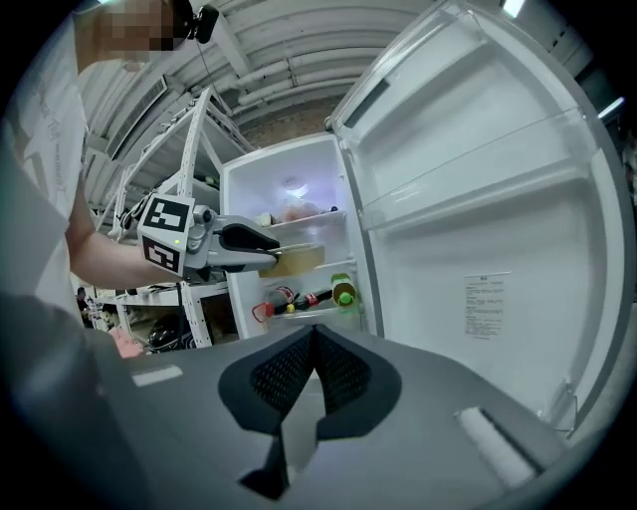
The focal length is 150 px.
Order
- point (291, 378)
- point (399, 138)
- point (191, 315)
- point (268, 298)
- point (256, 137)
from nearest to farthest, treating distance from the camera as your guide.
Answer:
point (291, 378) < point (399, 138) < point (191, 315) < point (268, 298) < point (256, 137)

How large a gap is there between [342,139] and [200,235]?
14.11 inches

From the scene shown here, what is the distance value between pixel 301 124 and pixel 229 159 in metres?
0.675

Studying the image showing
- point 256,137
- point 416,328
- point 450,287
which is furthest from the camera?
point 256,137

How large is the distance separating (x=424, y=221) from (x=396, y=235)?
65mm

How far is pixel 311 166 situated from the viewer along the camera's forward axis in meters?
0.578

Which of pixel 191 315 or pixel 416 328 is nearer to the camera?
pixel 416 328

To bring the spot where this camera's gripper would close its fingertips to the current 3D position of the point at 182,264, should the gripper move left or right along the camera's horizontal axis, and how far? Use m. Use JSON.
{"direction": "left", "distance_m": 0.165}

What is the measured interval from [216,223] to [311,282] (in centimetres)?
67.6

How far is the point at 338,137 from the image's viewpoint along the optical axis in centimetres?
38.2

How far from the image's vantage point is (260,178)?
1.917ft

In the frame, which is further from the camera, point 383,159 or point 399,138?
point 383,159

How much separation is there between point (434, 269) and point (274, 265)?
0.896 feet

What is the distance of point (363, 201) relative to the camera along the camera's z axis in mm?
332

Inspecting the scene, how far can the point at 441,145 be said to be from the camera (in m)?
0.171

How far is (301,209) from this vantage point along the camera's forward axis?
59.4 centimetres

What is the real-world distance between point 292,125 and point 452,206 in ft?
4.655

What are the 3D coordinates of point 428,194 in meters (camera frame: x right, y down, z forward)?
(0.185, -0.098, 0.211)

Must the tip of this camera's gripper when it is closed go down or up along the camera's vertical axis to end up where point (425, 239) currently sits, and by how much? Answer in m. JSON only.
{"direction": "up", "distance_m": 0.077}

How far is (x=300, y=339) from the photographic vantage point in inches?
3.56

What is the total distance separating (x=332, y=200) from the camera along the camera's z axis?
2.777 feet

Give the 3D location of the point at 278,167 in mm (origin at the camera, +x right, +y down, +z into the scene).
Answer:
(-162, -341, 543)

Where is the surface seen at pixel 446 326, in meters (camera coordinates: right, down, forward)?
(0.229, 0.132, 0.206)

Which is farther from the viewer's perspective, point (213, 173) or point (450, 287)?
point (213, 173)

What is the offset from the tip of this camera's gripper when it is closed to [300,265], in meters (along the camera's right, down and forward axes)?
(-0.023, -0.033, 0.128)

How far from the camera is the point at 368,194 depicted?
11.85 inches

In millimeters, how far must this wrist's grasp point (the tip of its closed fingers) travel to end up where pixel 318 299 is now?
548
